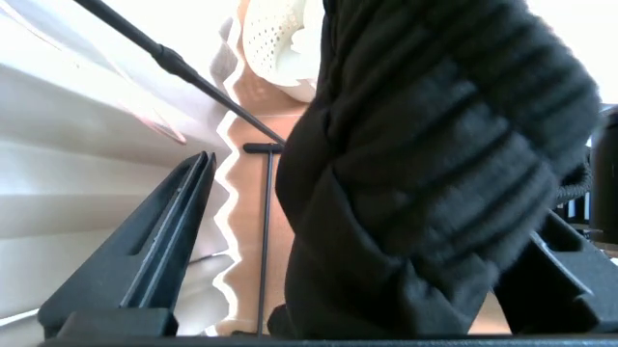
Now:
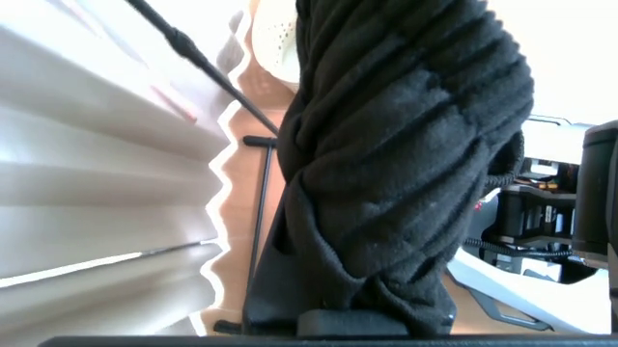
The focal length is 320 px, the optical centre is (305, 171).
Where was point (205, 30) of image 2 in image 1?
[195, 42]
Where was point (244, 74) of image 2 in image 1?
[239, 81]
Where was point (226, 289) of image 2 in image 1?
[239, 300]
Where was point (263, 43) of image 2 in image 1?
[255, 49]
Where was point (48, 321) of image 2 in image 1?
out of view
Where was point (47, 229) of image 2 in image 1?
[55, 258]
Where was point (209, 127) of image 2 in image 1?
[208, 138]
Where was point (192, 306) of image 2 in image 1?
[207, 319]
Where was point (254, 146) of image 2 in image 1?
[255, 153]
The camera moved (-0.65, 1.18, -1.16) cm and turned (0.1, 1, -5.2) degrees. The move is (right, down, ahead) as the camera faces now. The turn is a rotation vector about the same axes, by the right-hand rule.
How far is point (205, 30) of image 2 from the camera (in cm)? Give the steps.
Match in image 1: (195, 42)
Lens distortion: small
Corrected for the turn = (195, 42) rotated by (-0.1, -1, 5.2) degrees = (201, 32)
Shift in x = 201 - 205 = -4 px, too small to triangulate
Estimated depth ≈ 112.5 cm
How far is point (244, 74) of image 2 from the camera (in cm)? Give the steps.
Match in image 1: (239, 81)
Lens distortion: small
Corrected for the turn = (239, 81) rotated by (-0.1, -1, 5.2) degrees = (242, 75)
Shift in x = 242 - 244 = -2 px, too small to triangulate
Estimated depth ≈ 139.8 cm
